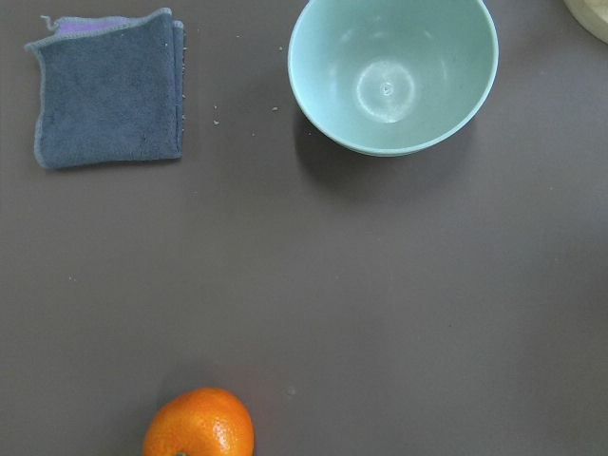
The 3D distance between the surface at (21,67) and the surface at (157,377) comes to 30 centimeters.
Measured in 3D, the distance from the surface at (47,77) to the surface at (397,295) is 35 centimeters.
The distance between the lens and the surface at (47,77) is 38 centimeters.
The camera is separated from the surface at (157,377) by 34 centimeters.
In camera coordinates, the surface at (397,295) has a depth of 32 centimeters.
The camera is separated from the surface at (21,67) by 39 centimeters.
